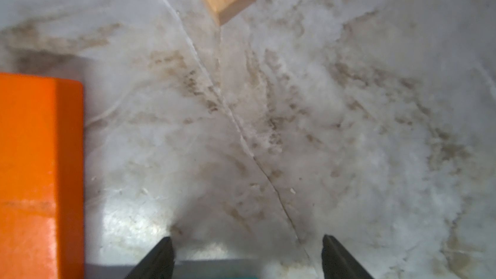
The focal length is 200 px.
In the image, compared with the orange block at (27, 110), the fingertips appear lower.
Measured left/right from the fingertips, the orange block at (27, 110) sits 80 mm to the left.
